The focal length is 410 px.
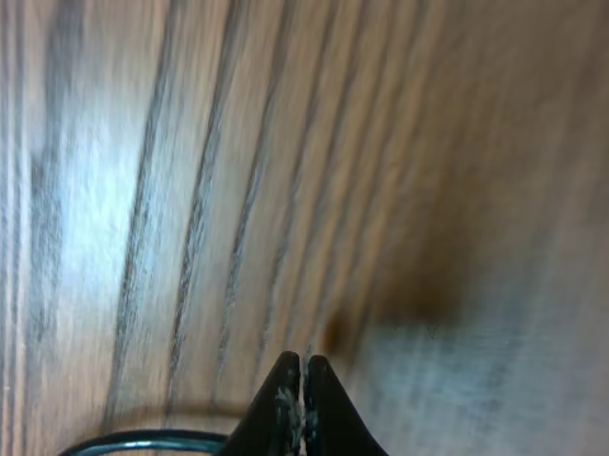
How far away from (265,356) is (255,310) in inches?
0.52

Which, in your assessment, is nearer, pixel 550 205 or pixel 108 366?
pixel 550 205

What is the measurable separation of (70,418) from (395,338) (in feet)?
0.322

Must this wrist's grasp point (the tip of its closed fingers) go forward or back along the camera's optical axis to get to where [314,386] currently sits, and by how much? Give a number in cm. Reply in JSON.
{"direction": "back", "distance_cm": 2.0}

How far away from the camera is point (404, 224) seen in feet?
0.323

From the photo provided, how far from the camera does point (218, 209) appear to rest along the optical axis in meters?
0.102

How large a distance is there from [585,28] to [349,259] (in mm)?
71

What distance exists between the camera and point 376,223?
3.89 inches

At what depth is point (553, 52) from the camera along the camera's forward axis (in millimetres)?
87

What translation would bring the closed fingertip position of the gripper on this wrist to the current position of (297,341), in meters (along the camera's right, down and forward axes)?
(-0.001, -0.004, 0.013)

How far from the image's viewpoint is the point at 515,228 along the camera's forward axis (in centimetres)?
9.6

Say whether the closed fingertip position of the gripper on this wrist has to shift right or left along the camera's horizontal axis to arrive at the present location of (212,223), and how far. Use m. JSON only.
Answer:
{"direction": "left", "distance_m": 0.023}

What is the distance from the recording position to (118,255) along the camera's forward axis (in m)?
0.108

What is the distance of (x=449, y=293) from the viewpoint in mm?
101

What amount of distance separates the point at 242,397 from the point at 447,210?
74mm

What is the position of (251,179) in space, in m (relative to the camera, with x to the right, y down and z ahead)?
(-0.013, -0.012, 0.100)

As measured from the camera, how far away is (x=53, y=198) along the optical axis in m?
0.106

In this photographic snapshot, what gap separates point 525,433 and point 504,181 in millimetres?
68

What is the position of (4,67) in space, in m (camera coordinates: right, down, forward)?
(-0.073, -0.039, 0.100)

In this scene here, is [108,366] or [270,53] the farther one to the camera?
[108,366]

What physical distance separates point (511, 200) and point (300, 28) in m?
0.062

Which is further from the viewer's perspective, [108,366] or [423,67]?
[108,366]

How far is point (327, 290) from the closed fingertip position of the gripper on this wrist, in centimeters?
2.1

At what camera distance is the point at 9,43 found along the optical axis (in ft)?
0.323

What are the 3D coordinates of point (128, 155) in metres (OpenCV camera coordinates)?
(-0.043, -0.018, 0.101)
